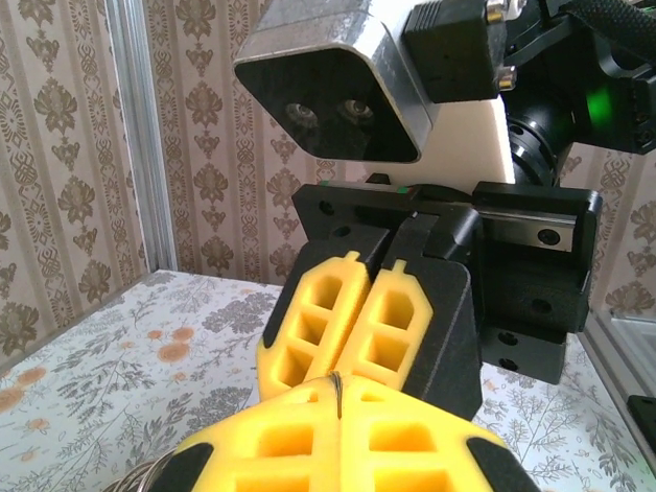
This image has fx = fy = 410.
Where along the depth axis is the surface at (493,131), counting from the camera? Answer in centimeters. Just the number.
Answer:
11.2
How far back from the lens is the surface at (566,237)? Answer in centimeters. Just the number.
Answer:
11.1
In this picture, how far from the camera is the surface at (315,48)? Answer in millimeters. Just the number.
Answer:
81
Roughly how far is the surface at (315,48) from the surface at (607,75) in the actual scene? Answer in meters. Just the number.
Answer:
0.140
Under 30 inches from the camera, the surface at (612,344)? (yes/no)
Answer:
yes
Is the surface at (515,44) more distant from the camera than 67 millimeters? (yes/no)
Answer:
yes
